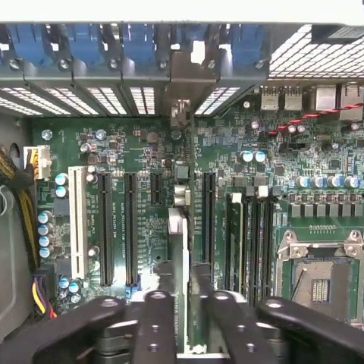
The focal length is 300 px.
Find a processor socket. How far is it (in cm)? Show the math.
Location: (320, 280)
Edge pixels: (276, 275), (363, 278)
Span in pixels = sqrt((363 - 276)**2 + (278 - 275)**2) = 87 px
Physical span ~ 7.5 cm
Distance from the camera = focal length * physical span / span in pixels = 300 * 7.5 / 87 = 25.9 cm
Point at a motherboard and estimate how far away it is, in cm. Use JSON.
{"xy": [153, 151], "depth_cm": 23.4}
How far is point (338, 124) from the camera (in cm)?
23.6
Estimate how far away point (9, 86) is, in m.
0.134
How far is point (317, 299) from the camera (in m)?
0.246
